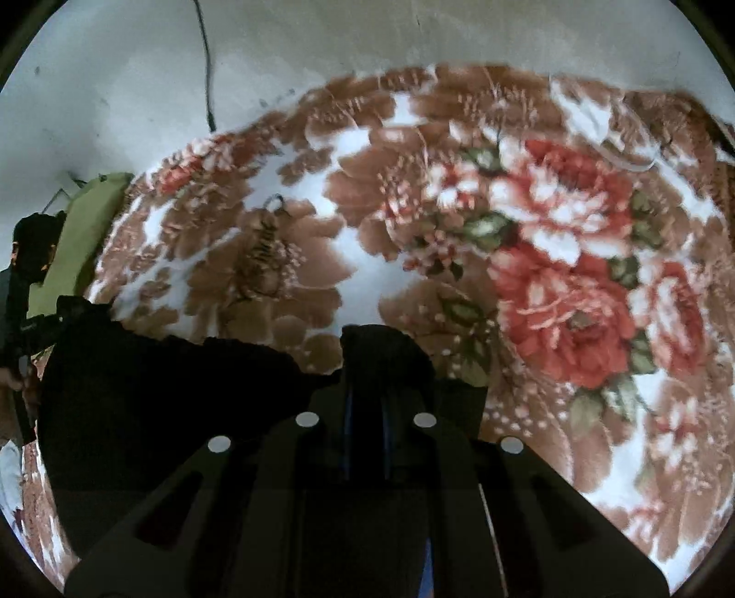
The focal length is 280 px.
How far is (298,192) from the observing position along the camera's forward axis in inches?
13.05

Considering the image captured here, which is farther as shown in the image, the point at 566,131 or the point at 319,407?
the point at 566,131

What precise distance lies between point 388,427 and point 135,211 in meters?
0.702

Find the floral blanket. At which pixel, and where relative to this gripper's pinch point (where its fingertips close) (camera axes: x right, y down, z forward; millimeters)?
(528, 257), offset (143, -72, 93)

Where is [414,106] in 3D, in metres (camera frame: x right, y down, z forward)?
(0.063, -0.257, 0.315)

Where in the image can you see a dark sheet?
(152, 405)

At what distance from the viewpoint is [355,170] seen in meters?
0.315

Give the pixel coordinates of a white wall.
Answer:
(321, 36)

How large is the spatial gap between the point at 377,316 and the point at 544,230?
18.2 centimetres

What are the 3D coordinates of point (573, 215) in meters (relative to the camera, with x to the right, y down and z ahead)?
(0.213, -0.084, 0.225)

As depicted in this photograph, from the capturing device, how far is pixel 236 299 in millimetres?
274

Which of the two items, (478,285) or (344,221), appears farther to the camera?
(344,221)

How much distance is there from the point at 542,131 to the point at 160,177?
2.421ft

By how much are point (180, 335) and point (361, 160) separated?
0.973 ft

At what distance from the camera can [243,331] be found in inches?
9.78

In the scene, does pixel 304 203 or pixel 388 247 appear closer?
pixel 388 247

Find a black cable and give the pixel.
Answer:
(207,78)

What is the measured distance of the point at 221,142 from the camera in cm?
44.5

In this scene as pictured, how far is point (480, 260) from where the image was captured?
0.234 m

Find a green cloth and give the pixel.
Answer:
(77,239)

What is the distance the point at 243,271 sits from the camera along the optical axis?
297 millimetres

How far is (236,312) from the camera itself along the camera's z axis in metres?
0.264
